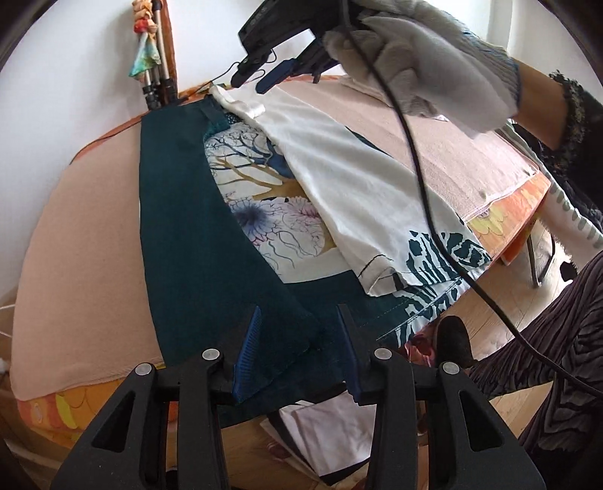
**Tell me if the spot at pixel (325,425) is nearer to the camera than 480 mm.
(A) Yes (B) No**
(A) Yes

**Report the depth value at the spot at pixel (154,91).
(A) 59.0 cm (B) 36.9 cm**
(B) 36.9 cm

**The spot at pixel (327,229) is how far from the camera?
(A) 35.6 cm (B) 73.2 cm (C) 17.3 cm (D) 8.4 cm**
(C) 17.3 cm

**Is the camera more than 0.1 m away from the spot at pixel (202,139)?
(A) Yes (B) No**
(A) Yes

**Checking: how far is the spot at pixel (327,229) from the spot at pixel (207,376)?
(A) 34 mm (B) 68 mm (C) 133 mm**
(C) 133 mm

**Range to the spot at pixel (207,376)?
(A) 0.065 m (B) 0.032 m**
(A) 0.065 m

